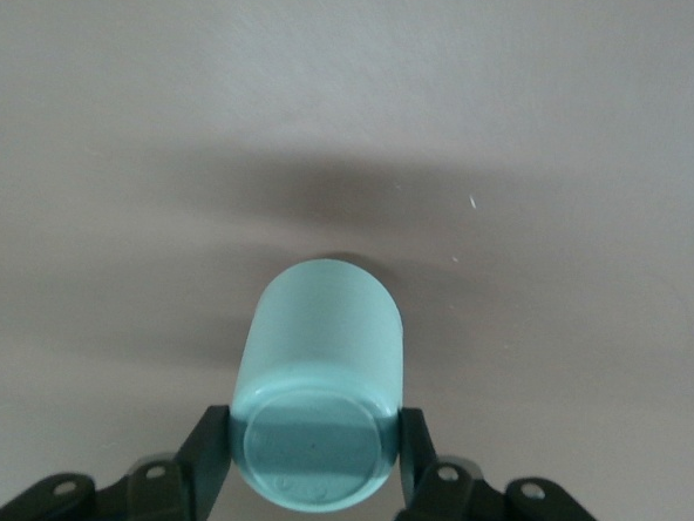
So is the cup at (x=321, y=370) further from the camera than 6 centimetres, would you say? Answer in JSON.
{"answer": true}
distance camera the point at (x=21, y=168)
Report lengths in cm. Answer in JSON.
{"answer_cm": 23.6}
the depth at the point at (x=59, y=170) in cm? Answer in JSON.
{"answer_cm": 23.6}
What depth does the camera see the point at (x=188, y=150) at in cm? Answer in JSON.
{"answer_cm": 23.2}
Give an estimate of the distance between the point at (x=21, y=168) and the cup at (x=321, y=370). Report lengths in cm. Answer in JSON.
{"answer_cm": 20.7}
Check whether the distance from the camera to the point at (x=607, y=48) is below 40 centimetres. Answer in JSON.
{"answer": true}
